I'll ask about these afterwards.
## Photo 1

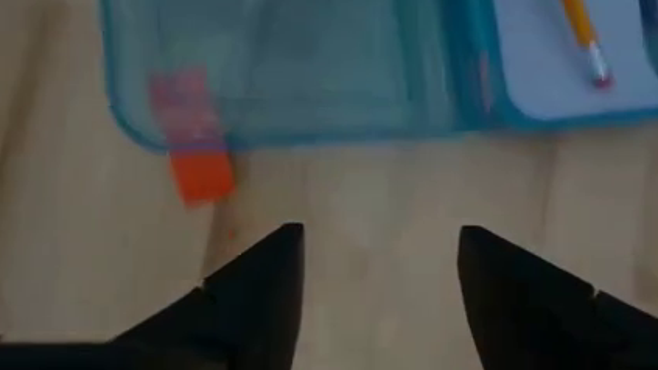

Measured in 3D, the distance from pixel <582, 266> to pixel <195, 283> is 16.3 centimetres.
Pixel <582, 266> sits 21.8 centimetres from the camera.
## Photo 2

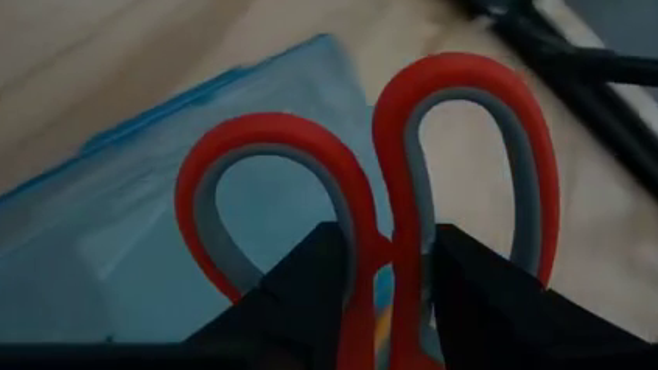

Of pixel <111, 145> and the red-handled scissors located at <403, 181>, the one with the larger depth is pixel <111, 145>.
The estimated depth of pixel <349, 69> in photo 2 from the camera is 35.7 centimetres.
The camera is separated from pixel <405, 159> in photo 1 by 20.7 centimetres.
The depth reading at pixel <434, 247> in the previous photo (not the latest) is 20.7 centimetres.
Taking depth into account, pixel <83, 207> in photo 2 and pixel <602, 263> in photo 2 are 40.9 centimetres apart.
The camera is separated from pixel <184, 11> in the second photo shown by 29.9 centimetres.
